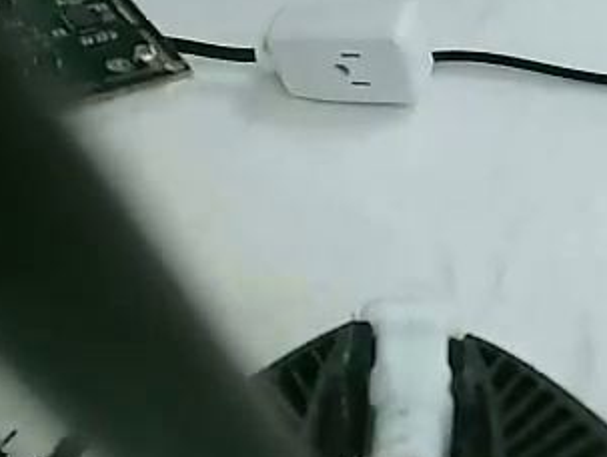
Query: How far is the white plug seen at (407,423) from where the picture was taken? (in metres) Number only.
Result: 0.113
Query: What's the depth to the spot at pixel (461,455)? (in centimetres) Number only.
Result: 11.5
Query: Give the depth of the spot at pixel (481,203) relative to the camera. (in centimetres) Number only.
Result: 27.1
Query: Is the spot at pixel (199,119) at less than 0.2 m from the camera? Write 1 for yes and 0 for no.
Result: 0
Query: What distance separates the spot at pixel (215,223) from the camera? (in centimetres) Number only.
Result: 29.3
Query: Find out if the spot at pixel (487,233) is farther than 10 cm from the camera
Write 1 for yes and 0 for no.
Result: 1
